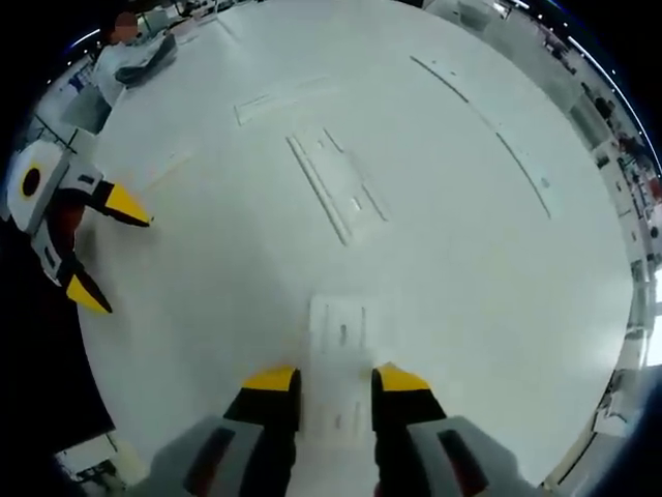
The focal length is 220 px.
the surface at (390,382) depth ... 3.3in
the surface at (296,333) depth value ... 4.8in
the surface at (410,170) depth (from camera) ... 5.8in
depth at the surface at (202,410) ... 4.3in
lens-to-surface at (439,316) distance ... 4.9in
